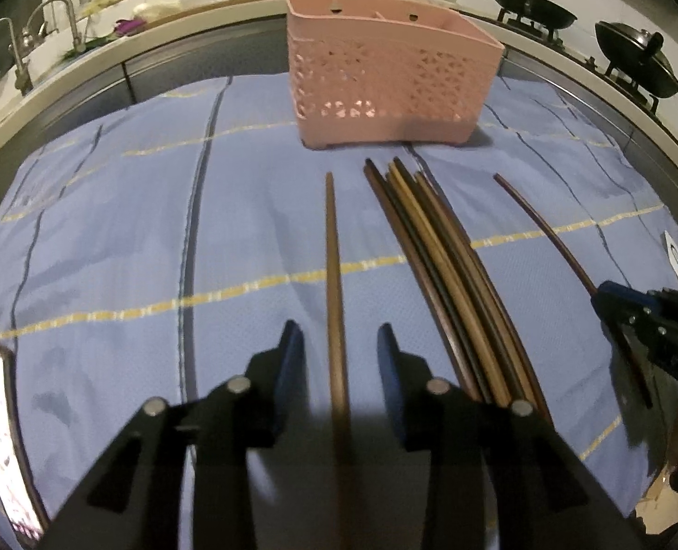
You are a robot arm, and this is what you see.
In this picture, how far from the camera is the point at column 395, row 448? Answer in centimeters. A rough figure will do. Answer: 10 centimeters
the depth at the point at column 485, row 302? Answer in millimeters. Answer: 138 millimeters
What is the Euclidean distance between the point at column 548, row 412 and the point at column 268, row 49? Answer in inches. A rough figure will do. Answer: 29 inches
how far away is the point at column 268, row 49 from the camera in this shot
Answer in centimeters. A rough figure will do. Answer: 47 centimeters
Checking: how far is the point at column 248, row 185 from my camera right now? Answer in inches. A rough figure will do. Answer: 7 inches
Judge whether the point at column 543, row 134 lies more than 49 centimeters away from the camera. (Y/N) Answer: N
